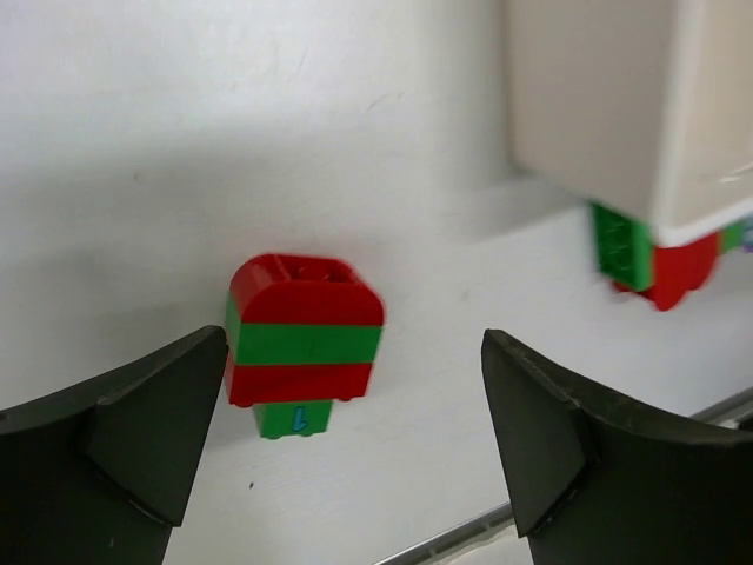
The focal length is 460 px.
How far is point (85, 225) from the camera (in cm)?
17.1
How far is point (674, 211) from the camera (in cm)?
16.9
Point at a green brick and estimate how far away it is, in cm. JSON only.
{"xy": [280, 418], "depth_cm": 20.4}
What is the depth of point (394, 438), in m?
0.28
